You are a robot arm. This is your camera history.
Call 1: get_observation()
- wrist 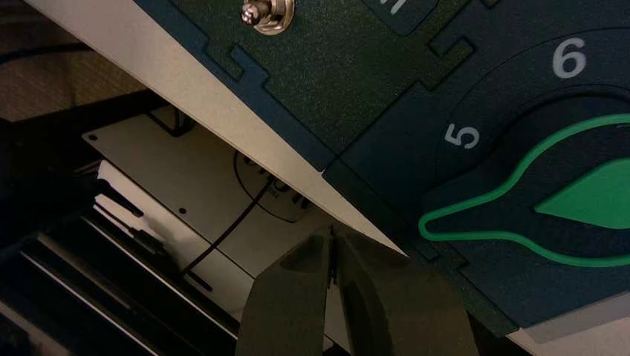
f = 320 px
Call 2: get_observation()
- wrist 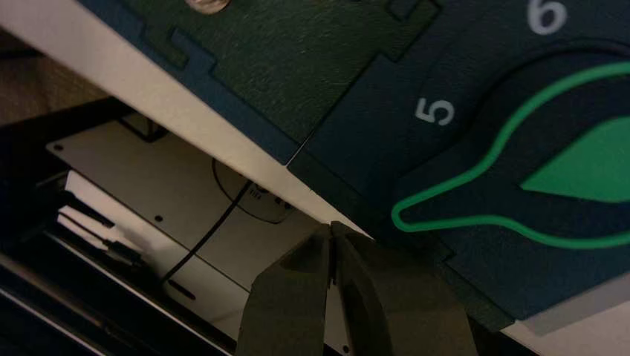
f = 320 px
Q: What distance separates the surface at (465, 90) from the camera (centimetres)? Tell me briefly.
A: I'd estimate 8.6 centimeters.
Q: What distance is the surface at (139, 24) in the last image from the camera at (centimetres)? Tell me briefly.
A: About 10.2 centimeters.
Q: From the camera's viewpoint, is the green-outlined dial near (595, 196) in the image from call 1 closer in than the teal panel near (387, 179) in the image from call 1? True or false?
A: True.
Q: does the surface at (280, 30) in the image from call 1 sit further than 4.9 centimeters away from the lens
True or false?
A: True.
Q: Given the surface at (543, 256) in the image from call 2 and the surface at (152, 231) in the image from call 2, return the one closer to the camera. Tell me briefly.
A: Going with the surface at (543, 256) in the image from call 2.
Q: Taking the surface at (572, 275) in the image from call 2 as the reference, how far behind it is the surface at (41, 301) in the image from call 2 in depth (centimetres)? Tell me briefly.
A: Just about 14.5 centimeters.
